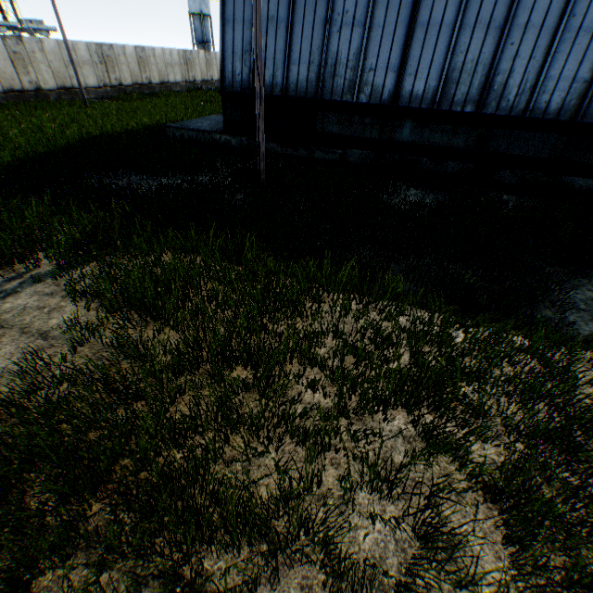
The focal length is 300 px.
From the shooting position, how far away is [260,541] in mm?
2621

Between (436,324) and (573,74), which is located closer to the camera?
(436,324)

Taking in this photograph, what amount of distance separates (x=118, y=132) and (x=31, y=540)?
53.2ft

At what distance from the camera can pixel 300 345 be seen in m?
4.10

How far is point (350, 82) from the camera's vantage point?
11.1m

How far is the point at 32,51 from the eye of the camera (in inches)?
781

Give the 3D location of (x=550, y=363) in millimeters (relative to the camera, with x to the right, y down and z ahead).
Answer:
(3542, 935, 4129)

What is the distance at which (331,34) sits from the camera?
423 inches

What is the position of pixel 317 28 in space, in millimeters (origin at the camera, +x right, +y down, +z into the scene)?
(759, -9768, 10797)

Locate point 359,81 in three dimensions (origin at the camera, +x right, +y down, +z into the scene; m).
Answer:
(2.35, -7.99, 11.00)

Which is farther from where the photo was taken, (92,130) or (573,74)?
(92,130)

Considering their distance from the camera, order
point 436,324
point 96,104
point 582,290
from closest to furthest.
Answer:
point 436,324 → point 582,290 → point 96,104

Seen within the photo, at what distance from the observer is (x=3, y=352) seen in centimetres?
411

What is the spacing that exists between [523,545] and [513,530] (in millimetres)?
140

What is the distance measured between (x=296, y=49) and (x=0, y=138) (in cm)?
1223

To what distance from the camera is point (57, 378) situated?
3572 millimetres

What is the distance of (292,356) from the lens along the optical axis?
4102 millimetres

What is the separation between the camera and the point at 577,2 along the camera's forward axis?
28.3ft

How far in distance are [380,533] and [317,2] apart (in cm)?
1482

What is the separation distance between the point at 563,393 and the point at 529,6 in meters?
11.8

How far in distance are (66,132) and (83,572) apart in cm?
1747

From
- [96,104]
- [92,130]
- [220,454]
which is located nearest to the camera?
[220,454]

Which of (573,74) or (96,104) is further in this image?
(96,104)
